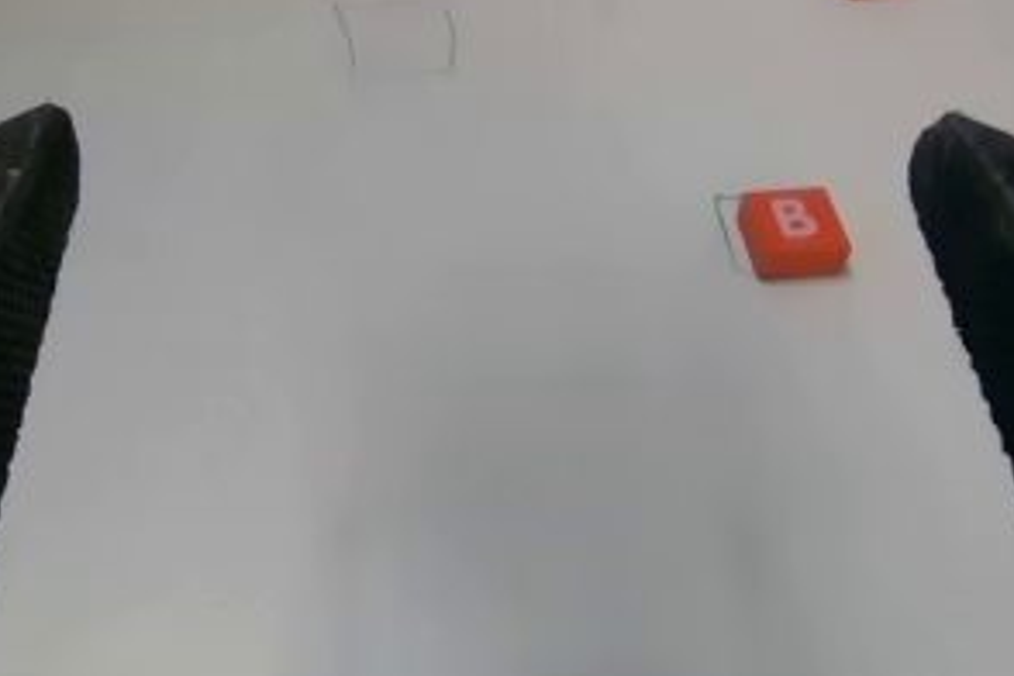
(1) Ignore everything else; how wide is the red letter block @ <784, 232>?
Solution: about 0.034 m
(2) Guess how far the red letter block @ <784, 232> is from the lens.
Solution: about 0.381 m
